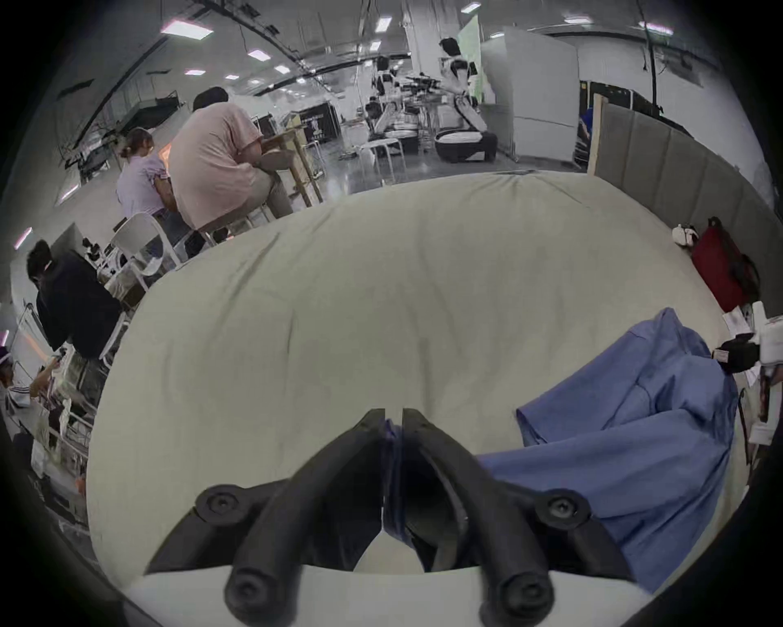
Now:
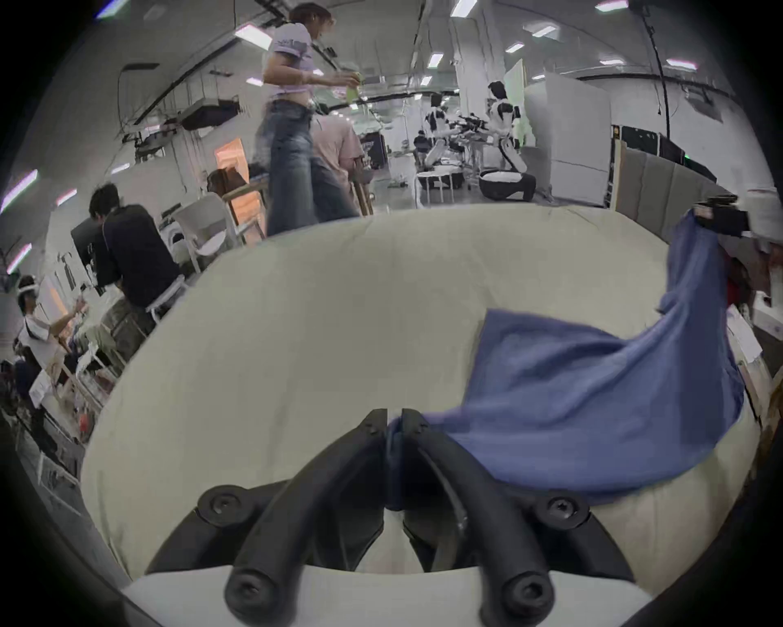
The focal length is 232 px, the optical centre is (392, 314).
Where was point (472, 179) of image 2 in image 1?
[427, 142]
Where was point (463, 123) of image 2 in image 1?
[413, 84]
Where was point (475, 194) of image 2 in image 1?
[431, 157]
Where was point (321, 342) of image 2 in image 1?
[211, 445]
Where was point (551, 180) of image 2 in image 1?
[514, 137]
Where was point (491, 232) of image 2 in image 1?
[433, 226]
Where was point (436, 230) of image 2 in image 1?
[357, 231]
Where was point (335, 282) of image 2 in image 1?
[226, 342]
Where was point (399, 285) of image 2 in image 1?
[290, 350]
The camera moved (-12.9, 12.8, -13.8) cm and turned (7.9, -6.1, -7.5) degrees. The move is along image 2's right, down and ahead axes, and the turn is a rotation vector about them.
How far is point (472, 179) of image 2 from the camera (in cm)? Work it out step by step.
Match in image 1: (427, 142)
Lens distortion: too large to triangulate
Depth by eye ≈ 315.0 cm
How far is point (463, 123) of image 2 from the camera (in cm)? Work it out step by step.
Match in image 1: (413, 84)
Lens distortion: too large to triangulate
Depth by eye ≈ 226.9 cm
